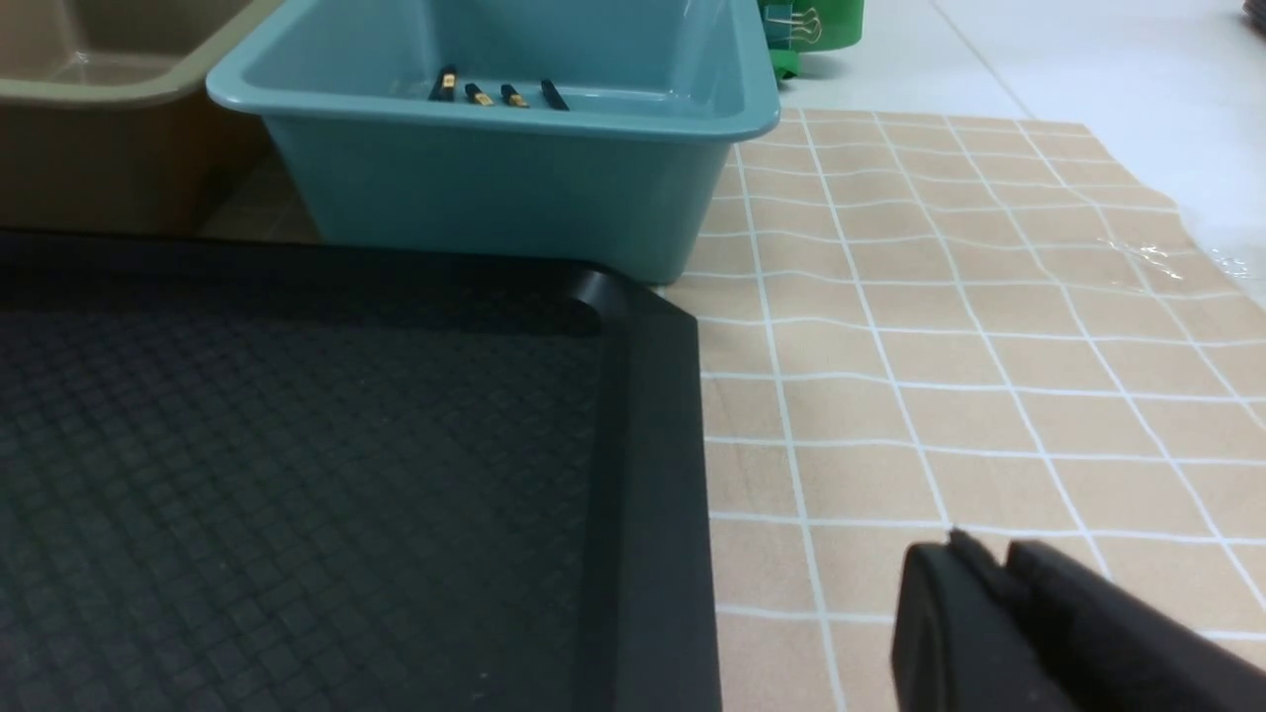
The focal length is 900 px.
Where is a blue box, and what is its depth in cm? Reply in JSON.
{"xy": [582, 184], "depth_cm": 38.7}
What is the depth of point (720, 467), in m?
0.34
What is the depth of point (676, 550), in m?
0.27
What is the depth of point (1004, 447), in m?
0.35
